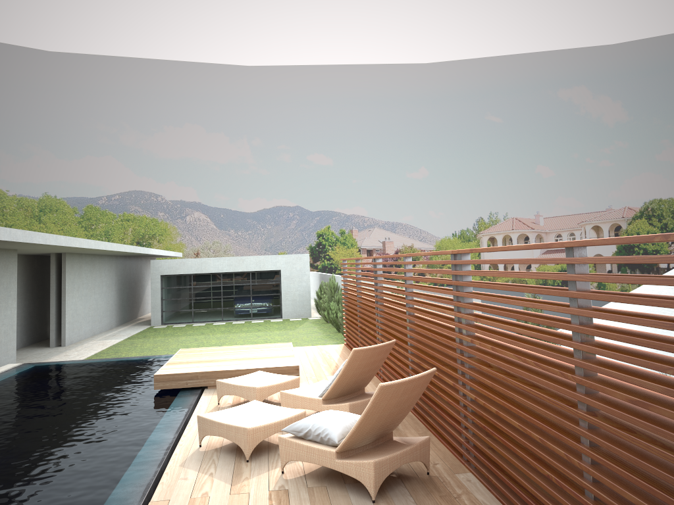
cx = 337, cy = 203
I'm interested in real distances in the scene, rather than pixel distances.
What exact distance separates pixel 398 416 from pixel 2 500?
3075mm

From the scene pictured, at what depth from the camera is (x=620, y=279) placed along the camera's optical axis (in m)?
2.55

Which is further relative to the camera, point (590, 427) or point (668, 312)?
point (668, 312)

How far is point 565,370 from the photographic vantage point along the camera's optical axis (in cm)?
311

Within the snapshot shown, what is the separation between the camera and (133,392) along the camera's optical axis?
8.11m

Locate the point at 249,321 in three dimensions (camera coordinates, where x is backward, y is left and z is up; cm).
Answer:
(-2503, 378, -506)

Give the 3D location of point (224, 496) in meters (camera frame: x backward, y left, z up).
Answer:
(-4.27, 0.82, -2.15)

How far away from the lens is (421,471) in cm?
462

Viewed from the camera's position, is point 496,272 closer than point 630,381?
No

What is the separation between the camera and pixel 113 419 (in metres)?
6.64

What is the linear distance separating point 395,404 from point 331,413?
66 centimetres

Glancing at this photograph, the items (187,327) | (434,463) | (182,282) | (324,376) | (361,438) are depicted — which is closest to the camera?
(361,438)

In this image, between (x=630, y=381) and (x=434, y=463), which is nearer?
(x=630, y=381)

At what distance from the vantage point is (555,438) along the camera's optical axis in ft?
10.9

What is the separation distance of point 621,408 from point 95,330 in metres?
22.1

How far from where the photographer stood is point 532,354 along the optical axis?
12.0ft

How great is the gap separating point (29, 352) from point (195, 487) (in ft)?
50.9

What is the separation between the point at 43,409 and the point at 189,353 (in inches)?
111

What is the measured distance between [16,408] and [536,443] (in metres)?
6.70

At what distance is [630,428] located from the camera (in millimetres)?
2615

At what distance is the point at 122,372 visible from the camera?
31.9 ft

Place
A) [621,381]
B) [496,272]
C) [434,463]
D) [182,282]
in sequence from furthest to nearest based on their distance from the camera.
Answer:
[182,282] → [434,463] → [496,272] → [621,381]

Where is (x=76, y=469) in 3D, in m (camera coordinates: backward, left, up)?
(-5.01, 2.24, -2.29)
